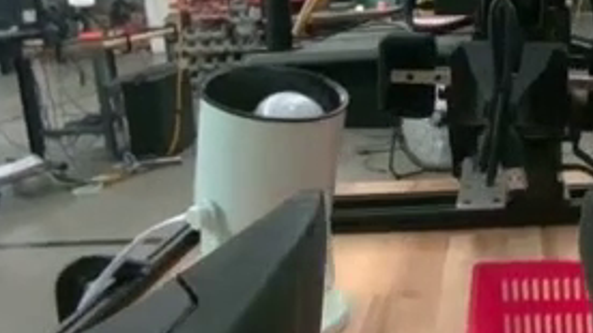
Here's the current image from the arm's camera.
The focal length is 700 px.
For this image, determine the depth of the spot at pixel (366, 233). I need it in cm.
73.0 cm
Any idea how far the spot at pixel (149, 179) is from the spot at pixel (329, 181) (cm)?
373.7 cm
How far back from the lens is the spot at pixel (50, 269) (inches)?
121.9 in
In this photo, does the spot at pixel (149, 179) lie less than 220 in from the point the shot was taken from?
Yes
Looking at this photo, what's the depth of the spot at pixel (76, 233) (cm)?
348.7 cm
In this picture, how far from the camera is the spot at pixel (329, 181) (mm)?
523 mm
